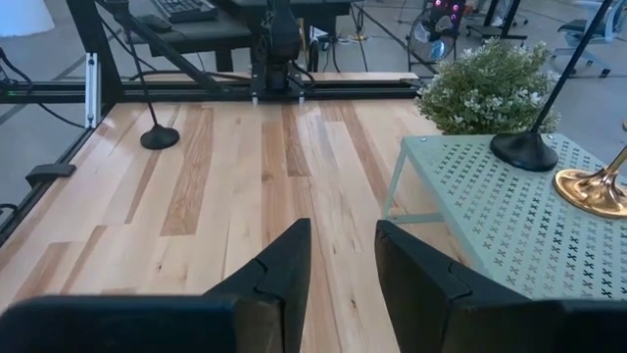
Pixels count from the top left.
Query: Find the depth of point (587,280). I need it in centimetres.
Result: roughly 22.6 centimeters
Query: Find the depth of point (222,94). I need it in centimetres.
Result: roughly 70.7 centimeters
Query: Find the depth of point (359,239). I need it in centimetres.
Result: roughly 42.3 centimeters
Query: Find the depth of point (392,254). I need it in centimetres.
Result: roughly 8.6 centimeters
